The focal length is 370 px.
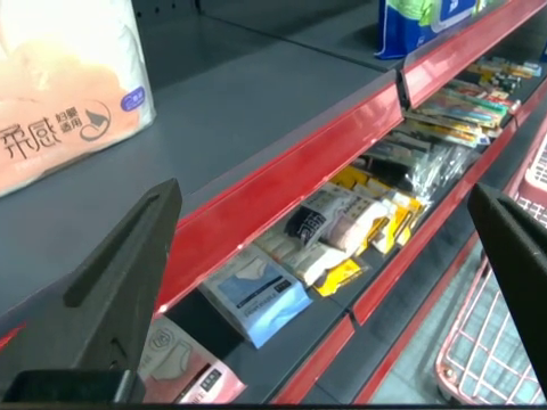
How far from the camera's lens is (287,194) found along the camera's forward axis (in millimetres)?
273

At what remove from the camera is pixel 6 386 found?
0.067 meters

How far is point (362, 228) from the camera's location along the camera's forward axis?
0.681 m

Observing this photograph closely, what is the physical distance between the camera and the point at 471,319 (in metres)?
1.065

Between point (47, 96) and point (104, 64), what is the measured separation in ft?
0.127

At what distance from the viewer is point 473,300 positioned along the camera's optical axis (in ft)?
3.540

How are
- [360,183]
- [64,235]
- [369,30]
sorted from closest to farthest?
[64,235]
[369,30]
[360,183]

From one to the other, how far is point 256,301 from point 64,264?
422mm

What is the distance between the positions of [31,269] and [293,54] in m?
0.306

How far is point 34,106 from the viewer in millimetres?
226

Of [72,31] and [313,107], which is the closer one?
[72,31]

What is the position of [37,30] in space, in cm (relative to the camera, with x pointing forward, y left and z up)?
(20.9, 12.6, 9.3)

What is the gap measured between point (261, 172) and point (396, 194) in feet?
1.817

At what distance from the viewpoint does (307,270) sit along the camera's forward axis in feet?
2.089

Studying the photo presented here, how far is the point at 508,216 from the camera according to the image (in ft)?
0.334

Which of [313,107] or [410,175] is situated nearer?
[313,107]

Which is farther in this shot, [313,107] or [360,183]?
[360,183]

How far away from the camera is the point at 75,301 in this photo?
85 millimetres

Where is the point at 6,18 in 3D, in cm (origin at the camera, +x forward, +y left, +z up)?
(19.8, 13.3, 9.3)

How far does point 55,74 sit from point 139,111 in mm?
60

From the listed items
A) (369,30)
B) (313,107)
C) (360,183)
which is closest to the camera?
(313,107)

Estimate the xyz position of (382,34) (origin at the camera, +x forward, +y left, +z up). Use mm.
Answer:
(370, -109, 171)

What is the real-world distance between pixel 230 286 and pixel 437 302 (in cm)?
76.2
